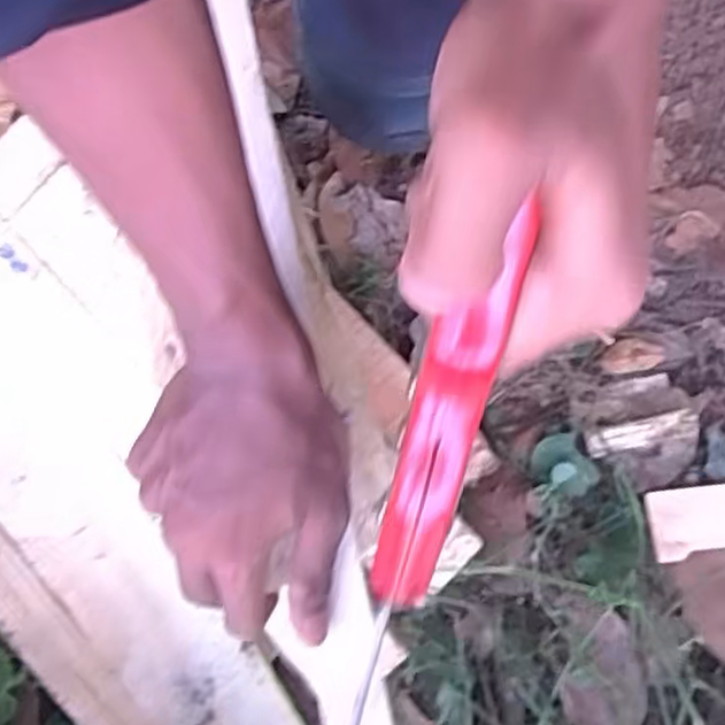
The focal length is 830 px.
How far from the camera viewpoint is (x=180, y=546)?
1.210ft

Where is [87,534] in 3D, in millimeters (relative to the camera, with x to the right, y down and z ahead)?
(-149, 91, 476)

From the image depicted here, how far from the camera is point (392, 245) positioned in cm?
50.1

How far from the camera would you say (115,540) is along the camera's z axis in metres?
0.475

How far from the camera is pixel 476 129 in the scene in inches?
6.75

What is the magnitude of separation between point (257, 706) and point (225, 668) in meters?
0.026

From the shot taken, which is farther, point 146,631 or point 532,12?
point 146,631

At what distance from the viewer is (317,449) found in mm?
359

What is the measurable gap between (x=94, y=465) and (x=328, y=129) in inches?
9.60

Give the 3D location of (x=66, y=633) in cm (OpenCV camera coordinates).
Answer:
(-15.6, 14.0, 46.9)

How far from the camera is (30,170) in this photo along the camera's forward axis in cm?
46.9

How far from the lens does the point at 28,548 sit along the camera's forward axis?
0.472m

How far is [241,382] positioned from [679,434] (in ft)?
0.878

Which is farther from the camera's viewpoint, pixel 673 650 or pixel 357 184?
pixel 357 184

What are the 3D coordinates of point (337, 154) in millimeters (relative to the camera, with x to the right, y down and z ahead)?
(-16, -132, 513)

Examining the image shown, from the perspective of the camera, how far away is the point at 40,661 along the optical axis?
0.470 meters

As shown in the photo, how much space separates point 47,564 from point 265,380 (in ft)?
0.673

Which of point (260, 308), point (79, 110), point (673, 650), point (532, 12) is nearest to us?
point (532, 12)

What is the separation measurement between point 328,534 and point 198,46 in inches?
8.25

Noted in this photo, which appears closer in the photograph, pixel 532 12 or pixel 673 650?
pixel 532 12

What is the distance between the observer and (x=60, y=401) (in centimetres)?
48.2

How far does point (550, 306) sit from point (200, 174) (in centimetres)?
13.7

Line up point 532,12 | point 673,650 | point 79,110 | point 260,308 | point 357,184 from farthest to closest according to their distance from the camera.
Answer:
point 357,184
point 673,650
point 260,308
point 79,110
point 532,12
